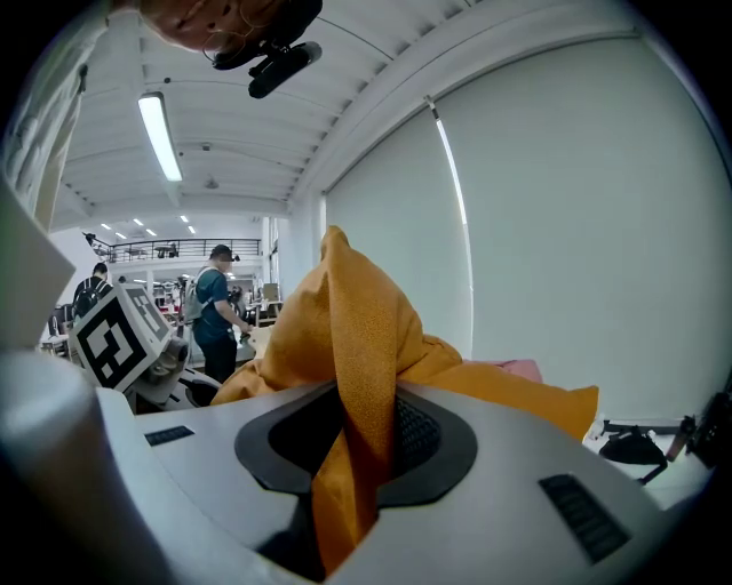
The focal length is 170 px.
Not the pixel distance, the real one: how far is the spot at pixel (485, 277) from the pillow seen at (359, 376)?
A) 1.664 meters
B) 0.997 meters
B
Not the pixel distance, the real one: how far is the spot at pixel (422, 194) from the spot at pixel (520, 232)?
A) 1.130 meters
B) 0.687 meters
B
Not the pixel distance, the real one: how far is the spot at pixel (287, 246) from the spot at pixel (458, 408)?
A) 0.316 meters
B) 1.530 meters
C) 3.366 meters
D) 0.696 meters
C
